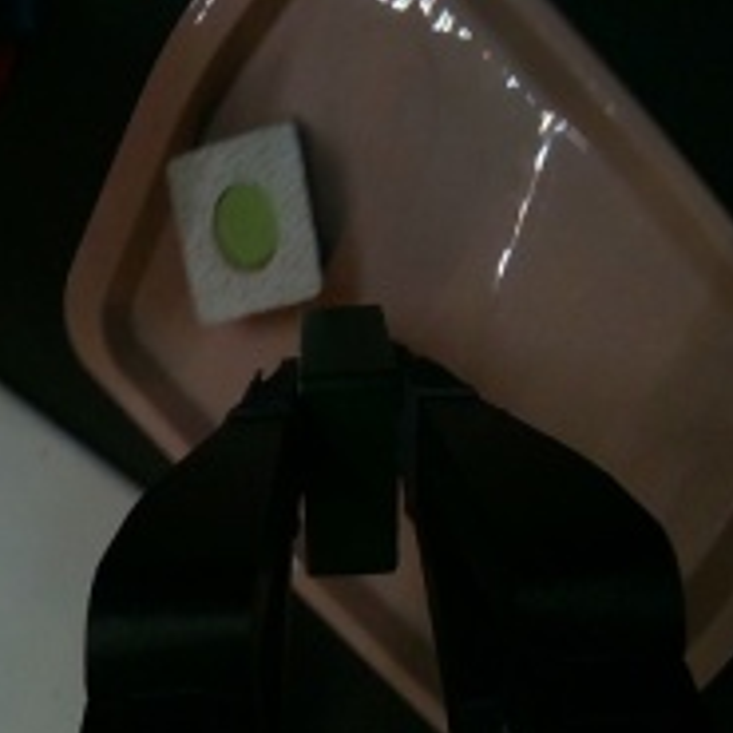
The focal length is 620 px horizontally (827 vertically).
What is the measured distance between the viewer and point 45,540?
20.6 cm

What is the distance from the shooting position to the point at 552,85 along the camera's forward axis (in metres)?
0.177

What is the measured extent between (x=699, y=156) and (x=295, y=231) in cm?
11.8

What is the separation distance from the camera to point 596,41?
0.176 metres

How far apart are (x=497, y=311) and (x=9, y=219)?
155mm

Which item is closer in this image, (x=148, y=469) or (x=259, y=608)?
(x=259, y=608)

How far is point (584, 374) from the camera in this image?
19.8cm

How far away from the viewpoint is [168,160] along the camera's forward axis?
0.177 m

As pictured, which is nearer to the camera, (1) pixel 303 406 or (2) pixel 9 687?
(1) pixel 303 406

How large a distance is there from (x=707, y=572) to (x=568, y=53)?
131mm

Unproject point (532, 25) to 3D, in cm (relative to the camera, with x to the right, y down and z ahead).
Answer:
(4.6, -7.0, 16.9)

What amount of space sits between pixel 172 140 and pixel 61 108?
0.038m

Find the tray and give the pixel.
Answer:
[560, 243]

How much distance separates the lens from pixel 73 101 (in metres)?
0.179

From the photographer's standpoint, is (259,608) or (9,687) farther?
(9,687)

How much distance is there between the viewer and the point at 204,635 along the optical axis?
7.0 cm

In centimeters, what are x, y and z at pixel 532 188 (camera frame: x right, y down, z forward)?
(4.9, -4.0, 18.5)

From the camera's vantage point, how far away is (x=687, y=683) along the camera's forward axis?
75 mm
